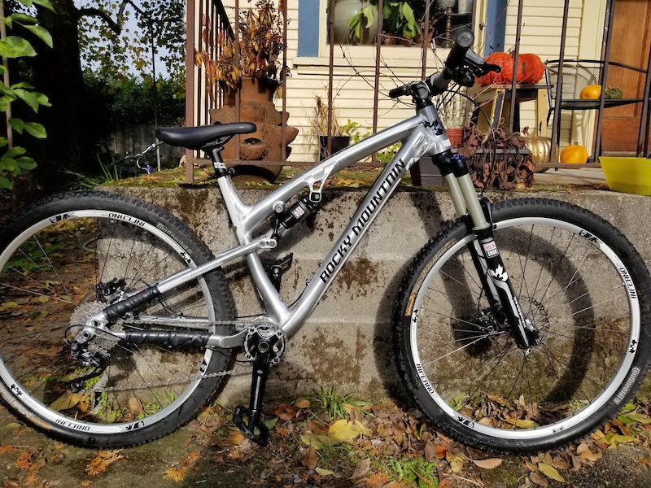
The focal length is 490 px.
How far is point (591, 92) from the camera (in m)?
3.188
